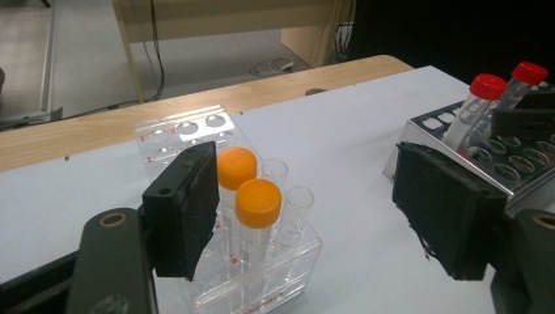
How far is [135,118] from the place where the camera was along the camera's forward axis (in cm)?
38.4

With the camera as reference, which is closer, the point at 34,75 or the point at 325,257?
the point at 325,257

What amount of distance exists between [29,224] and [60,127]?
0.17 m

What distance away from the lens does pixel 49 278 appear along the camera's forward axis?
5.8 centimetres

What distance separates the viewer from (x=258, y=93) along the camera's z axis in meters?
0.46

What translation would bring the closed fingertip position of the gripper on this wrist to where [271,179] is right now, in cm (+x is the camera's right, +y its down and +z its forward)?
(-1.3, 0.5, 4.4)

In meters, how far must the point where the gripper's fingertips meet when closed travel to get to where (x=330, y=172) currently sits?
0.20

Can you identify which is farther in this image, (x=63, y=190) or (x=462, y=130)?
(x=63, y=190)

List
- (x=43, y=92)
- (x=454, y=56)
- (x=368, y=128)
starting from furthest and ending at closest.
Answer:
1. (x=43, y=92)
2. (x=454, y=56)
3. (x=368, y=128)

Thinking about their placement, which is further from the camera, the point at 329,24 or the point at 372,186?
the point at 329,24

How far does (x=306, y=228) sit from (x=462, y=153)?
6.19 inches

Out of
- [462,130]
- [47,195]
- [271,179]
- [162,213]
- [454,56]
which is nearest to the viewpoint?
[162,213]

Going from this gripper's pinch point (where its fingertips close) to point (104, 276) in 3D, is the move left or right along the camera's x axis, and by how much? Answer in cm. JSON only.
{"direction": "left", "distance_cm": 4.0}

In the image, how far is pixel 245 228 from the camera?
0.13 m

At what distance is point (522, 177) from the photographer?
22.2 cm

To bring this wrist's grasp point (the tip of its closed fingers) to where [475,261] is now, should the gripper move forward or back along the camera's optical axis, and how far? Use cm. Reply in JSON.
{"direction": "back", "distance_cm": 4.4}

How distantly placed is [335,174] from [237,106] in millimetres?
192

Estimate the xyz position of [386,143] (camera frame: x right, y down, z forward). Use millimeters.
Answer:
(138, -18, 358)

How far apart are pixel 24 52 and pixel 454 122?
2.49 metres

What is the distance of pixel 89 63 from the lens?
1821 millimetres

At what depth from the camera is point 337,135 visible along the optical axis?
14.16 inches

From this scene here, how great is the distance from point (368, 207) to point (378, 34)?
1.27 m

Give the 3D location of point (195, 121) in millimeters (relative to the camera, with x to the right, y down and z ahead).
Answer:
(-69, -31, 241)

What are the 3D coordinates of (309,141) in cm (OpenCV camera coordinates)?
(3.9, -1.9, 34.7)

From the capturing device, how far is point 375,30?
4.388 feet

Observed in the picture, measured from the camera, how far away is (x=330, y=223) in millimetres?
264

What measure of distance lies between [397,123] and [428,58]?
92.5 centimetres
